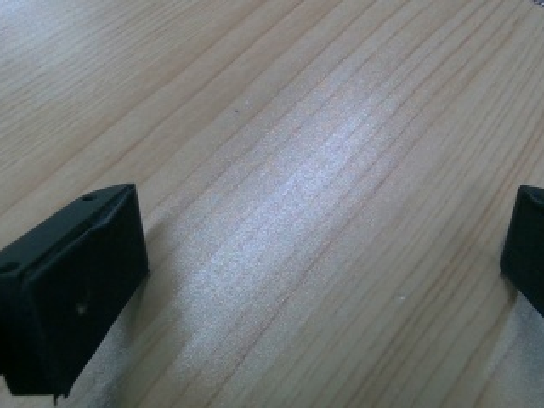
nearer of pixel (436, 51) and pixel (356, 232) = Pixel (356, 232)
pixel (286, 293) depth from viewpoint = 0.095 m
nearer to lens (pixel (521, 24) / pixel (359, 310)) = Pixel (359, 310)
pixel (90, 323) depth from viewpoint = 0.072 m
